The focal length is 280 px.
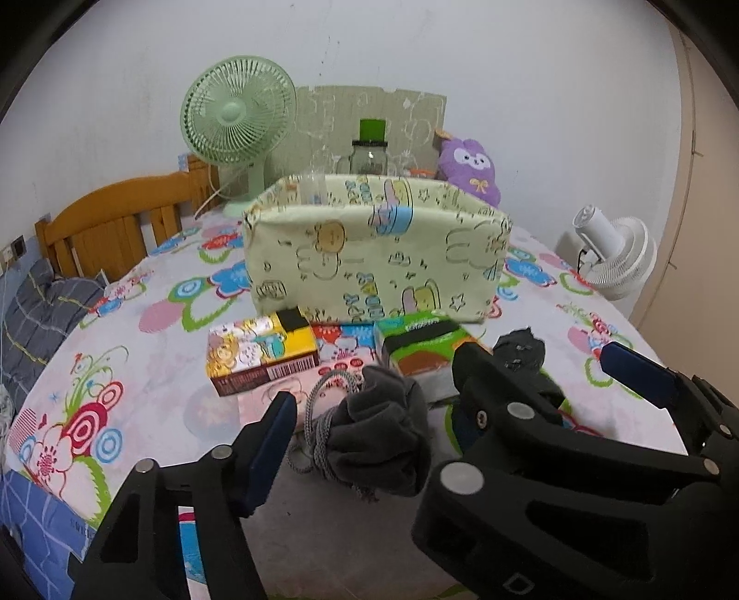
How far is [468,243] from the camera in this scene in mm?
188

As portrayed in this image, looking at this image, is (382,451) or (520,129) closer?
(382,451)

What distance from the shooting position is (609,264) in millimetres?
572

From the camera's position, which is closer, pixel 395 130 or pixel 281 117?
pixel 281 117

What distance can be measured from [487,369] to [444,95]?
71.3 centimetres

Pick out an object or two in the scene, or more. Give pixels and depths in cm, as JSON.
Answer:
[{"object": "black roll", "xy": [520, 351], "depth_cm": 16.9}]

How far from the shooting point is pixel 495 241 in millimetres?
190

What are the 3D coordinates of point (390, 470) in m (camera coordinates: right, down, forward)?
(0.006, 0.053, 0.093)

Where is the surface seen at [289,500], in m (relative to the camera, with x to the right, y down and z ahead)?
(-0.041, 0.088, 0.116)

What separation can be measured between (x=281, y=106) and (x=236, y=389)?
0.449m

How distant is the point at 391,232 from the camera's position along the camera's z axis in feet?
0.590

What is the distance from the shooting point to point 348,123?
1.782 feet

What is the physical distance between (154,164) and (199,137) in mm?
345

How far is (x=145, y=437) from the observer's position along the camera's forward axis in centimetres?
12.7

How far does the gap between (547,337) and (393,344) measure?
16.4 cm

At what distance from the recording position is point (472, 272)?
207 mm

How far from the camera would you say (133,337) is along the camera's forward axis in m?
0.199

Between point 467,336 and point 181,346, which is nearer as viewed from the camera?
point 467,336
